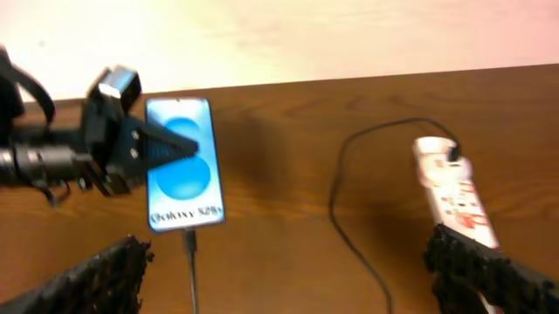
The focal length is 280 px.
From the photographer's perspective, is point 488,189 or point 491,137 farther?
point 491,137

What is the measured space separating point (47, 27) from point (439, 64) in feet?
2.790

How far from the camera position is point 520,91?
0.568m

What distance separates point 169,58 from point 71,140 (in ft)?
1.414

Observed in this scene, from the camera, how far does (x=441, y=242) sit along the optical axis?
0.286 ft

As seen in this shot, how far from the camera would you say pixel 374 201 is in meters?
0.482

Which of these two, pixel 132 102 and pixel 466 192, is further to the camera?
pixel 466 192

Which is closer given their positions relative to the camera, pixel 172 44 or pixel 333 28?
pixel 333 28

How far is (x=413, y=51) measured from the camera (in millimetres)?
597

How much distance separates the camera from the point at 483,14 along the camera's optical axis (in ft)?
1.748

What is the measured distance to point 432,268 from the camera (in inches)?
3.61

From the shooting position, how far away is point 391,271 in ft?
1.352

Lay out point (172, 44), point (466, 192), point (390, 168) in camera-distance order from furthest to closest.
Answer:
point (172, 44), point (390, 168), point (466, 192)

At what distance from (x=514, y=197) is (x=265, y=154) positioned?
42.8 cm

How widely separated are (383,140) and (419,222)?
0.562 feet

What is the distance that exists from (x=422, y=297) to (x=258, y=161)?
353 mm

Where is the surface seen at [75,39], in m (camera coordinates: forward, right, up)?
(0.614, -0.441, 0.255)

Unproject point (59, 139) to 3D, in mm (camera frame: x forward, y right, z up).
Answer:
(261, -202, 16)

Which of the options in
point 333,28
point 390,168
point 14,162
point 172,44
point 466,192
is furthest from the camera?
point 172,44

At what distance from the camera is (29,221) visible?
575 mm

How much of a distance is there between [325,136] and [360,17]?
24.0 cm

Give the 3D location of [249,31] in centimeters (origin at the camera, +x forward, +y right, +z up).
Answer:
(57.5, -5.6, 25.2)

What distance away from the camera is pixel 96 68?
2.197 feet
